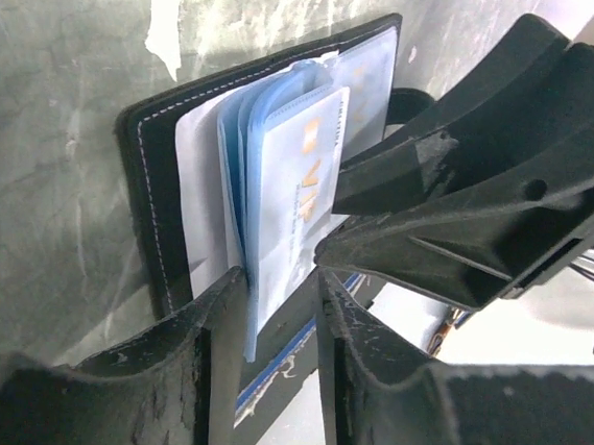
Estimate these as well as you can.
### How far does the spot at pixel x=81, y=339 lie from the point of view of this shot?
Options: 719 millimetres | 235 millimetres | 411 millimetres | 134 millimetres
134 millimetres

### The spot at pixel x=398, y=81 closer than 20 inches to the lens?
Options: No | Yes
Yes

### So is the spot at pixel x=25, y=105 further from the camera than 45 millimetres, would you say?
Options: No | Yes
Yes

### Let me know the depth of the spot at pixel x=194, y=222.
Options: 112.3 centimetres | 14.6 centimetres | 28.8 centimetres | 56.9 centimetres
14.6 centimetres

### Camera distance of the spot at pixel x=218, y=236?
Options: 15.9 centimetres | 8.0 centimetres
15.9 centimetres

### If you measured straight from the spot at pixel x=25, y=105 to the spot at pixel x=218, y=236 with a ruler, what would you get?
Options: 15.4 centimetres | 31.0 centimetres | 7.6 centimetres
7.6 centimetres

